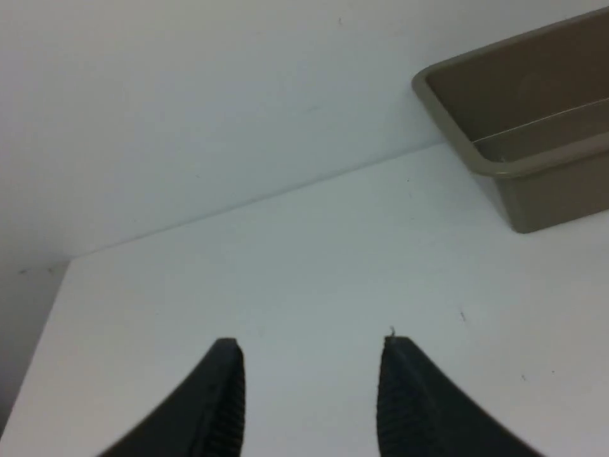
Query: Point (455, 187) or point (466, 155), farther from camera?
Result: Point (455, 187).
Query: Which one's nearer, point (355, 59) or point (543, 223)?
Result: Point (543, 223).
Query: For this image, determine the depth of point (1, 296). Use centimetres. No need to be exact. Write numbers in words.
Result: Sixty-nine centimetres.
